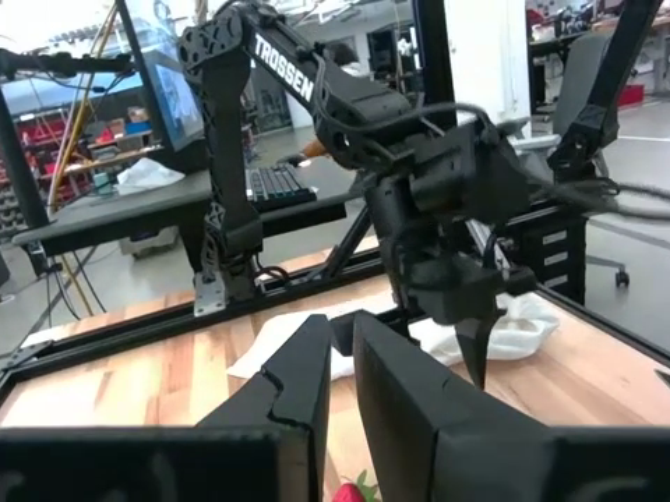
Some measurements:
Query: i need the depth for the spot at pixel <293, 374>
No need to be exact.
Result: 73 millimetres
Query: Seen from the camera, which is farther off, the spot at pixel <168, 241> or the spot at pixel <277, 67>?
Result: the spot at pixel <168, 241>
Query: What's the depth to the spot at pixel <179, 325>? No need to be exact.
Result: 680 millimetres
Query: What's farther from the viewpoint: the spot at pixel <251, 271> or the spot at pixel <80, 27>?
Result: the spot at pixel <80, 27>
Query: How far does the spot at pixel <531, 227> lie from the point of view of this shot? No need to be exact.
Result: 809 millimetres
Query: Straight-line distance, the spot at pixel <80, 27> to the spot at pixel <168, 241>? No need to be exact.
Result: 1819 millimetres
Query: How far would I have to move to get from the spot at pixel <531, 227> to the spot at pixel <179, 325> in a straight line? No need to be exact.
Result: 612 millimetres
